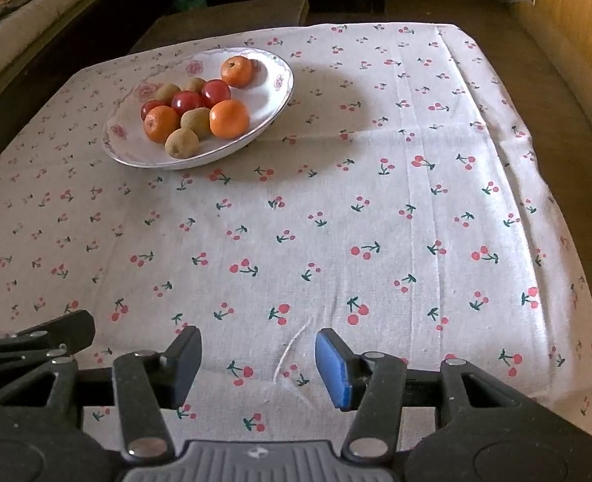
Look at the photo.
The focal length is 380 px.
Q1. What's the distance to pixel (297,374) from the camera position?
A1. Maybe 20.4 cm.

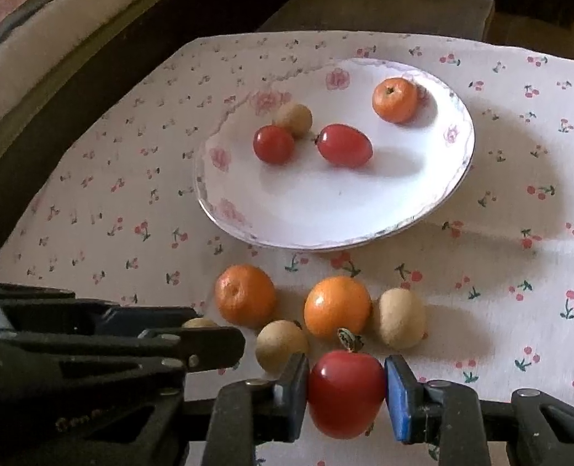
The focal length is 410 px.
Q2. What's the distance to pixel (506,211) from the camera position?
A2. Maybe 22.8 cm.

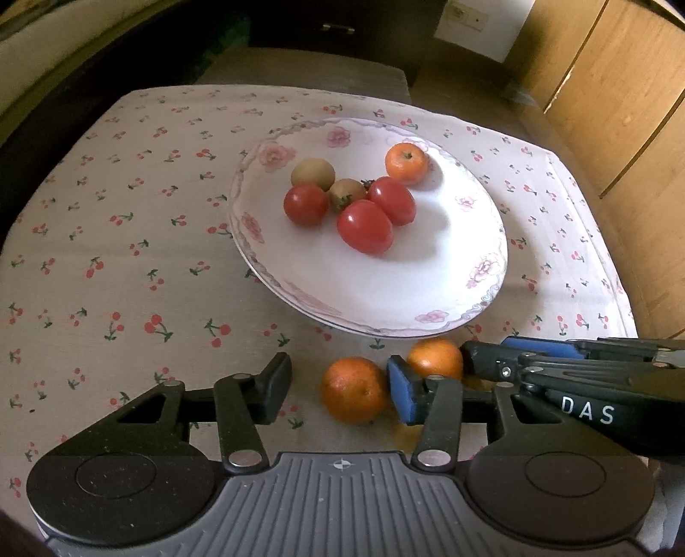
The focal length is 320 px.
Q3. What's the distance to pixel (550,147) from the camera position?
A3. Maybe 83.0 cm.

